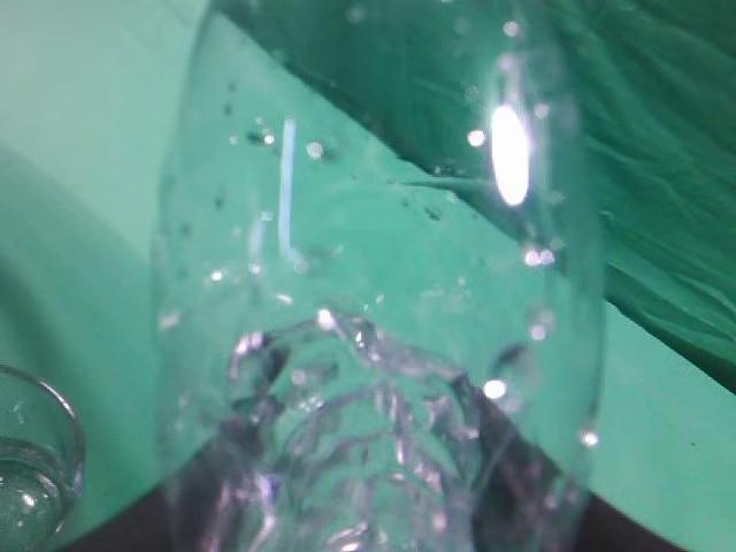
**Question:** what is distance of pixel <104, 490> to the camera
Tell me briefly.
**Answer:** Approximately 27 cm.

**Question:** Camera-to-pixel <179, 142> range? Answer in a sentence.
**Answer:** It's 43 cm away.

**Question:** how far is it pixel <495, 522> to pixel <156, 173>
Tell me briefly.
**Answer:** Straight line: 39 cm.

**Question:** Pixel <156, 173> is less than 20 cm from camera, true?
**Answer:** Nope.

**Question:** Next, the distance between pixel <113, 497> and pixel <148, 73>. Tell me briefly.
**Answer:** About 37 cm, straight-line.

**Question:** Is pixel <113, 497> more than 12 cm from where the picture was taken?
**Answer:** Yep.

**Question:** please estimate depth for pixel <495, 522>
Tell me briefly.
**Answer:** Roughly 9 cm from the viewpoint.

